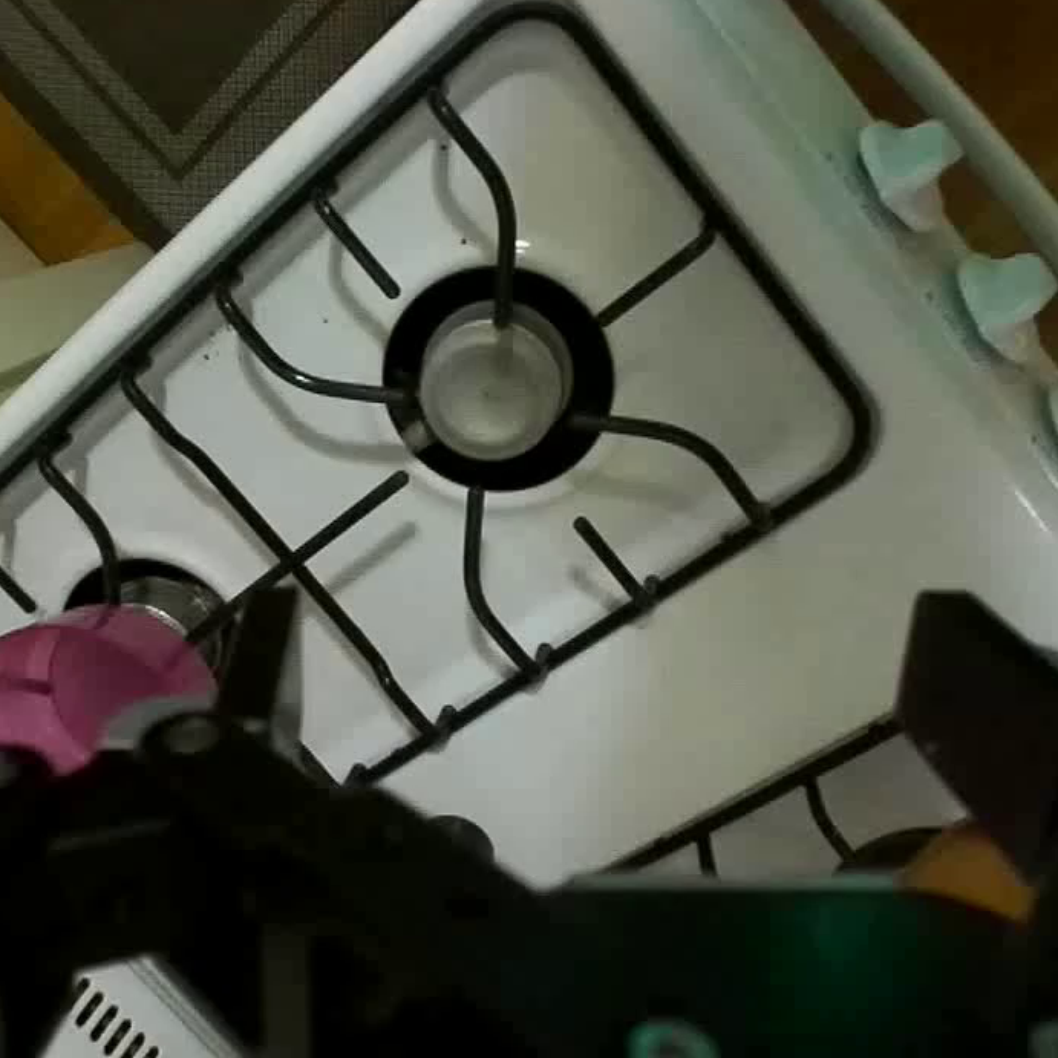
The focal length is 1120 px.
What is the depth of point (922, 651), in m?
0.15
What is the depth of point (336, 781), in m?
0.56
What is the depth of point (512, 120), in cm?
42.6
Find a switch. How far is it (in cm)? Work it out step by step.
Position in the image: (905, 152)
Edges: (908, 128), (911, 229)
Apparent size = √((911 - 908)² + (229 - 128)²) = 101 px
True size ≈ 3.7 cm
Distance from the camera = focal length × true size / apparent size = 1120 × 3.7 / 101 = 41.0 cm
